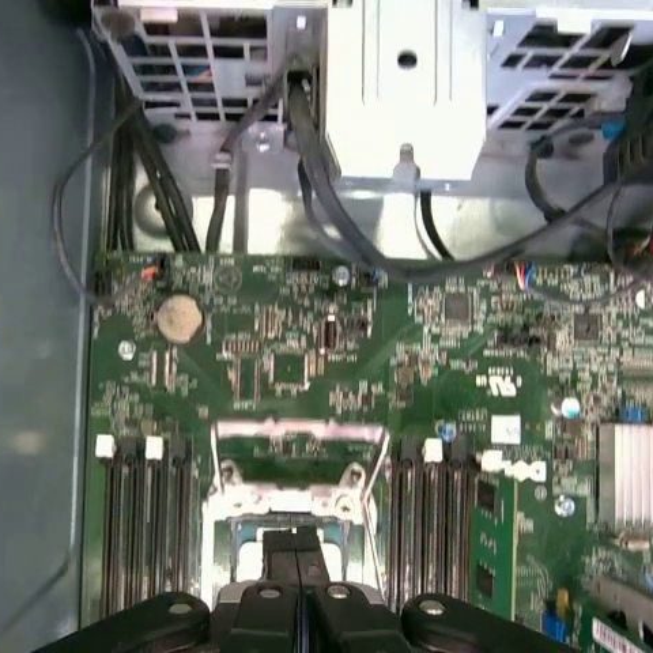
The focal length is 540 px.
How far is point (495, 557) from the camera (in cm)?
21.1
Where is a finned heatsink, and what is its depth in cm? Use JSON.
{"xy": [649, 463], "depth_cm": 22.7}
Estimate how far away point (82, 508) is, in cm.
23.6
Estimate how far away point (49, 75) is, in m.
0.193
